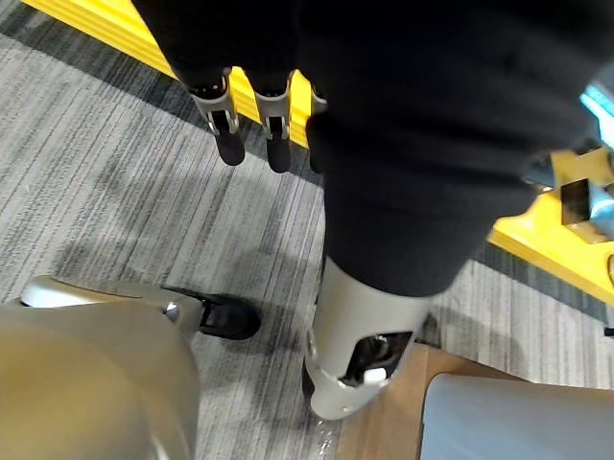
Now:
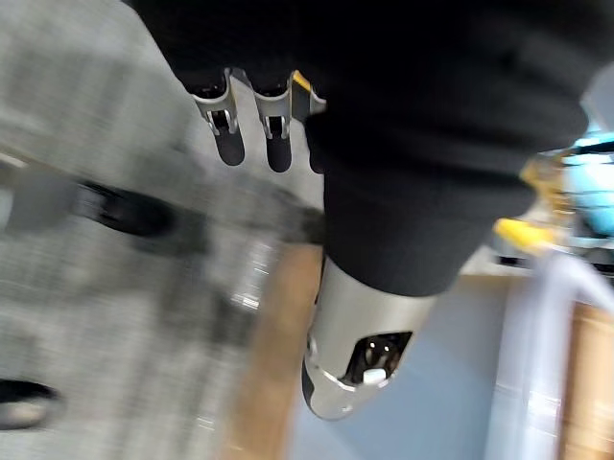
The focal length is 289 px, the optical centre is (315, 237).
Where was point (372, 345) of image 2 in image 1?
on the gripper
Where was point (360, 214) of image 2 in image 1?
on the gripper
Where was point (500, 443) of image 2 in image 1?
out of view
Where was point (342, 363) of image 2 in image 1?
on the gripper
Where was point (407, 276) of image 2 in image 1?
on the gripper
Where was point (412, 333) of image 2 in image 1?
on the gripper
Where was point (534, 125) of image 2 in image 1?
on the gripper
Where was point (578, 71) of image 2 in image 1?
on the gripper
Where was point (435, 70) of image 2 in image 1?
on the gripper
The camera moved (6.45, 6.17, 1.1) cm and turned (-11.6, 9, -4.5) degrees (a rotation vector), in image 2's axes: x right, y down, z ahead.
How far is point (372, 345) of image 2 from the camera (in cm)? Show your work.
Same point in image 1: it moves with the camera, so can't triangulate
Depth by eye: about 7.9 cm
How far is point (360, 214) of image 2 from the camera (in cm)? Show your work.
Same point in image 1: it moves with the camera, so can't triangulate
Depth by eye: about 6.0 cm
